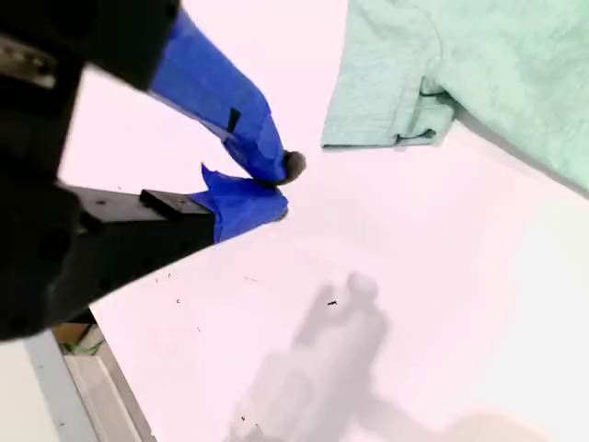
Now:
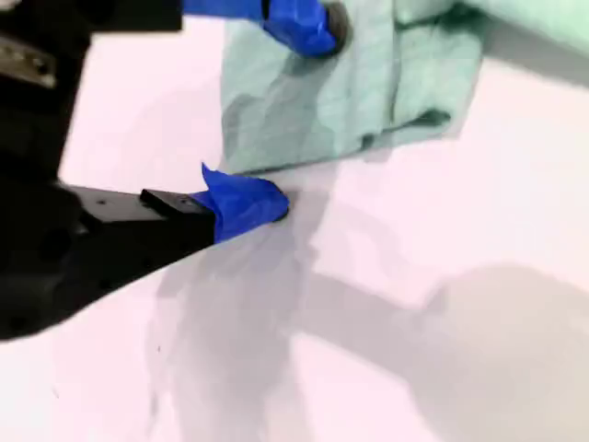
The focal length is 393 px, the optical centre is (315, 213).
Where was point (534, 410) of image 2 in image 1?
[407, 276]
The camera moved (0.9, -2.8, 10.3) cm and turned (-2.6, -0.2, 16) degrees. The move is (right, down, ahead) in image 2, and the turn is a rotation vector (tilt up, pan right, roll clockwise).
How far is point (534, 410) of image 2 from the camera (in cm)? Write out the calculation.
Same point in image 1: (407, 276)
Lens distortion: too large to triangulate
Depth by eye ≈ 7.2 cm
